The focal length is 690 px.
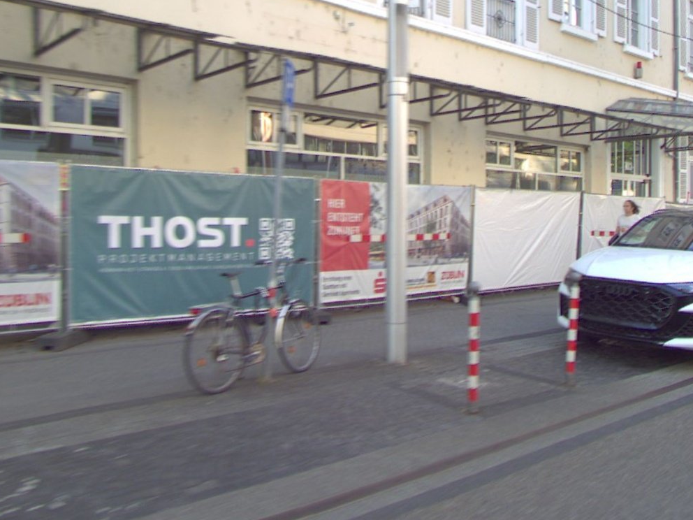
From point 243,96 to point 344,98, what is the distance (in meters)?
1.91

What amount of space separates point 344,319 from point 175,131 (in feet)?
11.3

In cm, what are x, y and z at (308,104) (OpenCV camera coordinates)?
(-61, -238, 1085)

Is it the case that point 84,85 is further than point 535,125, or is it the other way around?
point 535,125

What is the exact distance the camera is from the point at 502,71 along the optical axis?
1383cm

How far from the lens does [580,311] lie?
6738 millimetres

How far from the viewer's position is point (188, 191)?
28.5 feet

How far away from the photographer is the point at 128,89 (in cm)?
891

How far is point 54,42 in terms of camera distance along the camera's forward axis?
26.6ft

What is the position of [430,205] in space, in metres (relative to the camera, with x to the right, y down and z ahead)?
(1.38, -0.87, 11.43)

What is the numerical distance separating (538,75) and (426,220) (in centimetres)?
536

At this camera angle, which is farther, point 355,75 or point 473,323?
point 355,75

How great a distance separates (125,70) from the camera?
8.68 meters

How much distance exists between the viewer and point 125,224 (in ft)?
27.0

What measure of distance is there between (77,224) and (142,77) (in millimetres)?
2172

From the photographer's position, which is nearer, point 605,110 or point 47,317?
point 47,317

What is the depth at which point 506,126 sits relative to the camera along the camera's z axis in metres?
13.9

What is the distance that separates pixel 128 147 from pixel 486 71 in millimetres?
7563

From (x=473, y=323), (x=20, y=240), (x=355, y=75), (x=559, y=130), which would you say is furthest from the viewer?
(x=559, y=130)

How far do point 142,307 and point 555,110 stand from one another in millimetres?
10392

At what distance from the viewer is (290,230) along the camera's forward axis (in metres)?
9.63

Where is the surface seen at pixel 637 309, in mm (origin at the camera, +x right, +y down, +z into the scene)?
(3174, 515, 7699)

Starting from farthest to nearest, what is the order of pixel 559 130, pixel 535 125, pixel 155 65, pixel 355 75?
pixel 559 130 > pixel 535 125 > pixel 355 75 > pixel 155 65
